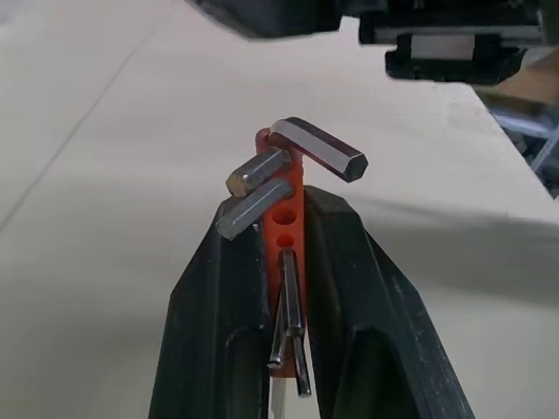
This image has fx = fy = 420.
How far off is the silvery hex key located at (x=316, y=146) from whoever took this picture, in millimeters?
About 78 millimeters
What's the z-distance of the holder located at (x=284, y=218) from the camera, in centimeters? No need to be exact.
About 8 centimeters
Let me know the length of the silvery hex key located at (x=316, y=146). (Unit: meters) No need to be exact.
About 0.02 meters
